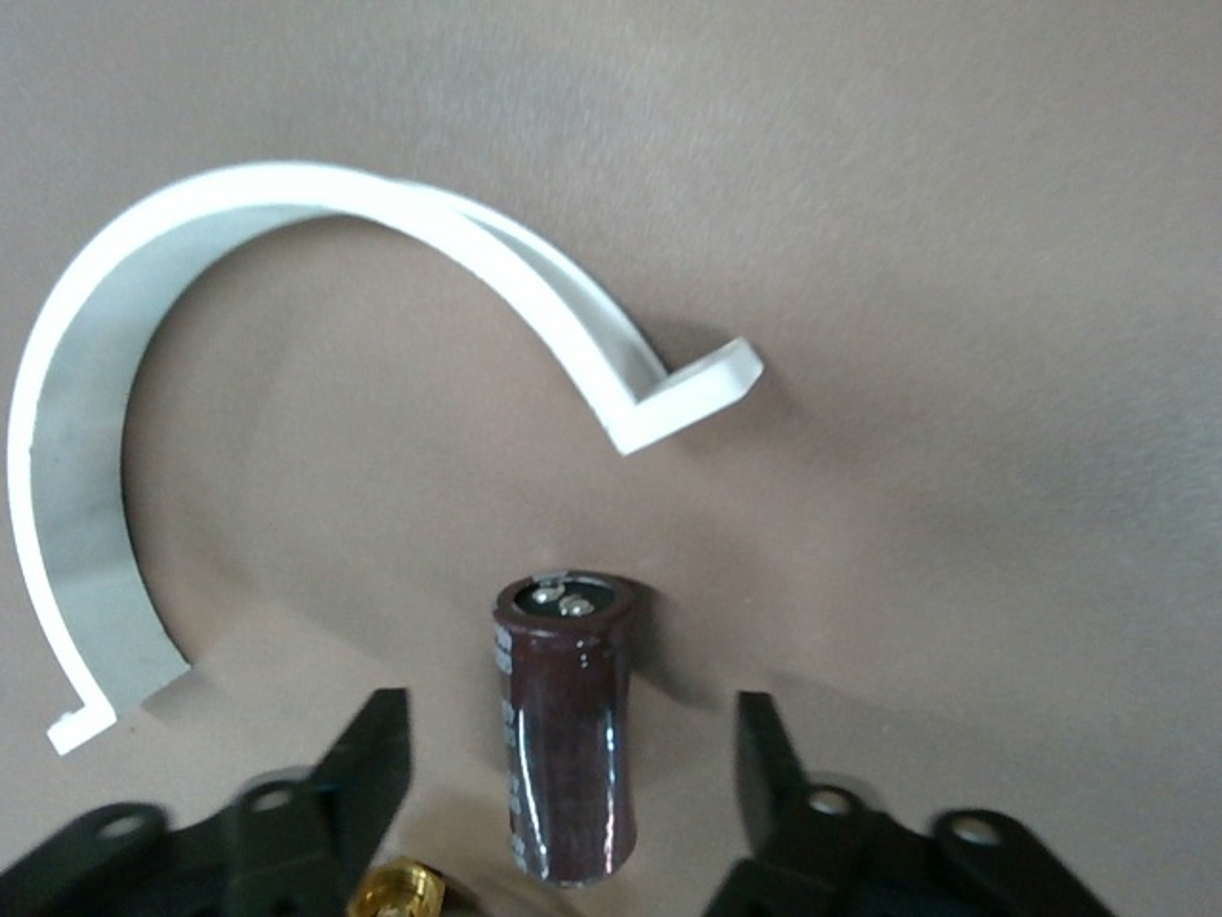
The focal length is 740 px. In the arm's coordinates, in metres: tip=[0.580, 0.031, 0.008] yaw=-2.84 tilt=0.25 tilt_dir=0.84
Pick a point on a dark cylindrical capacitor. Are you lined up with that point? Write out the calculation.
Dark cylindrical capacitor: pixel (562, 621)
Where the gripper would land: (570, 746)
Offset right in the picture ≈ 0.002 m
Offset up in the picture ≈ 0.034 m
Picture right, in the arm's axes = (cos(yaw), sin(yaw)) = (cos(-2.84), sin(-2.84)) = (-0.955, -0.297)
Picture up, in the arm's axes = (-sin(yaw), cos(yaw)) = (0.297, -0.955)
Move = offset right * picture right + offset up * picture up = 0.002 * (-0.955, -0.297) + 0.034 * (0.297, -0.955) = (0.008, -0.033) m
Goal = tip + move = (0.580, 0.031) + (0.008, -0.033) = (0.588, -0.002) m
Length of the move = sqrt(0.008^2 + (-0.033)^2) = 0.034 m
Lined up (within 0.02 m)? 0.034 >= 0.02, so no
